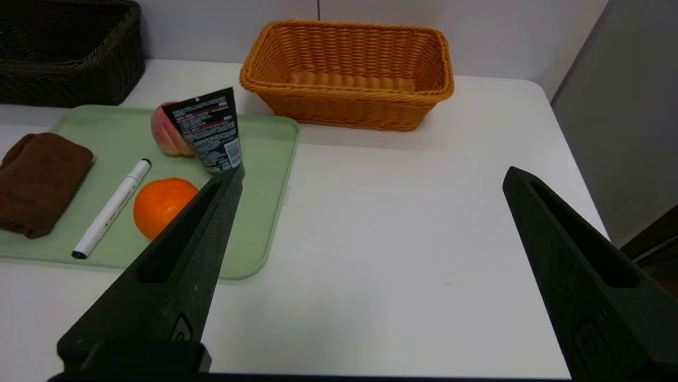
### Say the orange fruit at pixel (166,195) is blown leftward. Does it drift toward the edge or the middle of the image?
the edge

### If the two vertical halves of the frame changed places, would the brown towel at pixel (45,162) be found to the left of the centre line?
no

